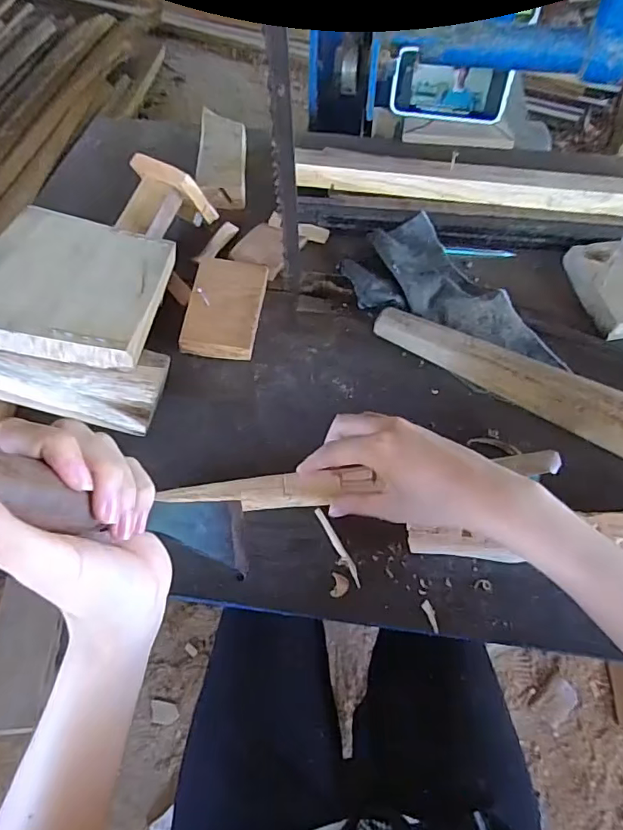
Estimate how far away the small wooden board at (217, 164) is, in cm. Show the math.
Edges: (221, 116), (220, 210)
True size across the line of sight: about 12.0 cm
Size in pixels = sqrt((221 - 220)^2 + (210 - 116)^2) = 94 px
Focal length: about 510 px
Distance from the camera = focal length * true size / size in pixels = 510 * 12.0 / 94 = 65.1 cm
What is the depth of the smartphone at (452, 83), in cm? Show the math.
Edges: (392, 77), (506, 106)
True size across the line of sight: about 16.1 cm
Size in pixels = sqrt((506 - 392)^2 + (106 - 77)^2) = 118 px
Distance from the camera = focal length * true size / size in pixels = 510 * 16.1 / 118 = 69.6 cm
